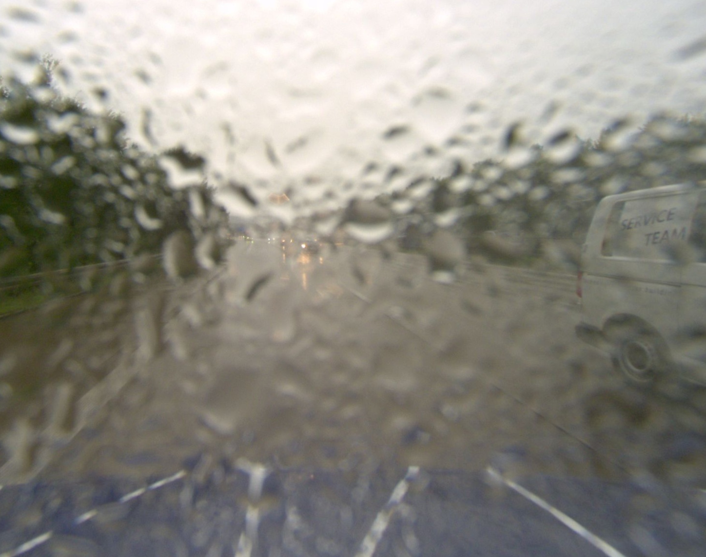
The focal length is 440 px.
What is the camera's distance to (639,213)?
465 centimetres

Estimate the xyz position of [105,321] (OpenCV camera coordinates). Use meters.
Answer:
(-5.09, 0.90, 8.32)

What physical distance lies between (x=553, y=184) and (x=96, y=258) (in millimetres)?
57956

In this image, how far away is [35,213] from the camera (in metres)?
16.7

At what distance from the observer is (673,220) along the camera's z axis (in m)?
4.33

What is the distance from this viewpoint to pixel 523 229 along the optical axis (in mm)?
6452

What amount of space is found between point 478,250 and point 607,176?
1427 inches

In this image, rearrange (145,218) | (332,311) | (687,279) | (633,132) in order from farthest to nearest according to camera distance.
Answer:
(633,132) > (145,218) > (332,311) > (687,279)

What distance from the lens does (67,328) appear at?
774cm

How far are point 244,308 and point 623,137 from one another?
59.3 meters

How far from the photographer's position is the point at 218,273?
747 inches

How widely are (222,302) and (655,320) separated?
893 centimetres

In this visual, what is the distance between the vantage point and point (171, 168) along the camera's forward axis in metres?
42.7

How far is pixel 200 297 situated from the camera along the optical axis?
12014 millimetres

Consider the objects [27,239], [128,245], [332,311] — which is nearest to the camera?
[332,311]

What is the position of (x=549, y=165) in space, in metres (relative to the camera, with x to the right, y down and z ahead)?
(24.38, -14.95, 63.12)

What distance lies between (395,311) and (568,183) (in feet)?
197

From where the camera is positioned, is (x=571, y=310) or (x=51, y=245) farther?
(x=51, y=245)

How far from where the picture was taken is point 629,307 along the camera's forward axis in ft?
15.2

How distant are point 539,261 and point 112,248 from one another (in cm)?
2540

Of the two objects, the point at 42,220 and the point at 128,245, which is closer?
the point at 42,220

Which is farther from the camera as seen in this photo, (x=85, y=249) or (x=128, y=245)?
(x=128, y=245)

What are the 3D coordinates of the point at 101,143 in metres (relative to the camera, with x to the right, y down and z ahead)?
(-13.94, -7.45, 21.86)
